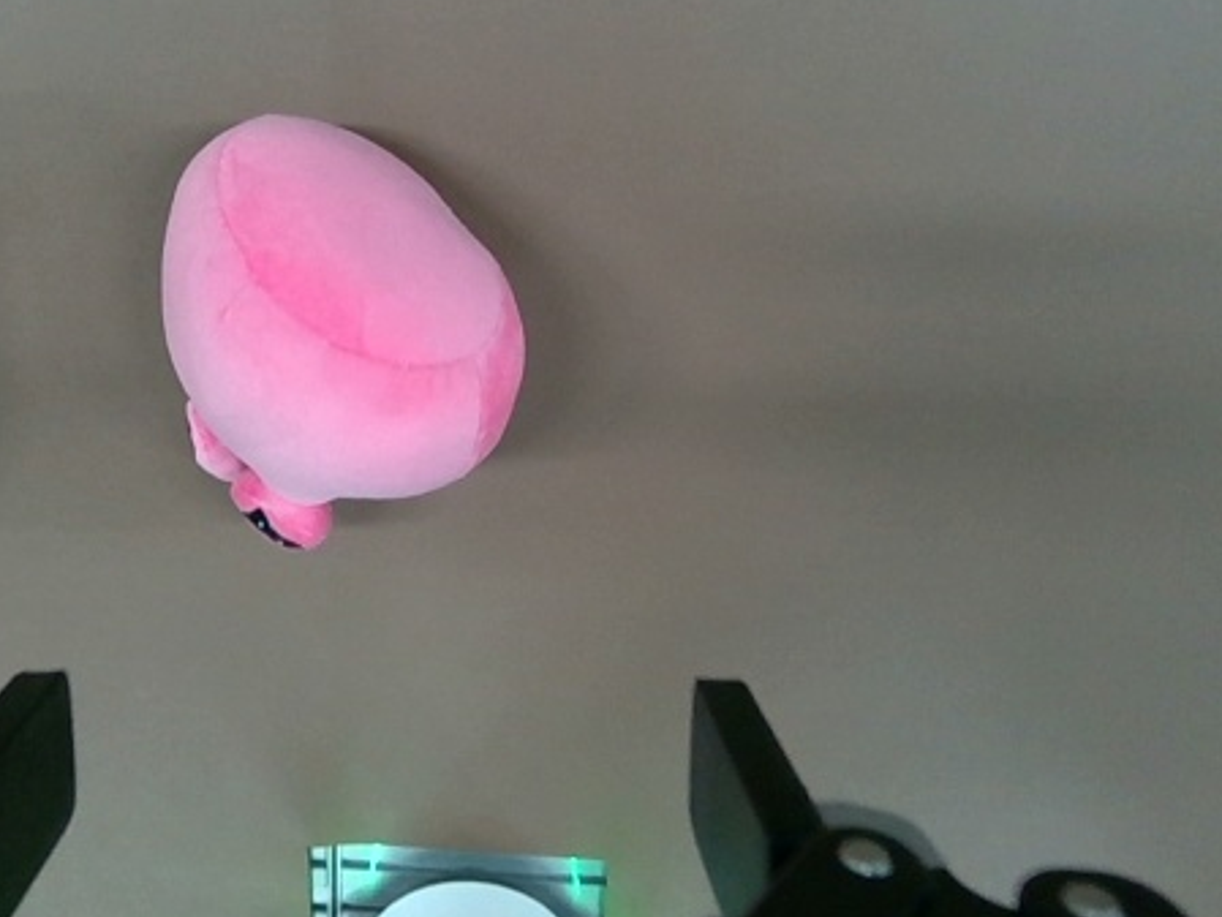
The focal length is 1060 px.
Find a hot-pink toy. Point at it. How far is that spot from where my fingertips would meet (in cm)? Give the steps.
Where the fingertips would meet: at (394, 703), depth ~ 16.4 cm
Hot-pink toy: at (347, 317), depth ~ 42.4 cm
Forward = object depth - fingertip depth = 42.4 - 16.4 = 26.0 cm
Right of the fingertips ~ -3.6 cm
Down from the fingertips ~ -6.1 cm
Straight-line distance = sqrt(forward**2 + right**2 + down**2) = sqrt(26.0**2 + (-3.6)**2 + (-6.1)**2) = 26.9 cm
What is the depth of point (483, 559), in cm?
61.7
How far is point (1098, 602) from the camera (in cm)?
60.8
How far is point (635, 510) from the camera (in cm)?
60.2
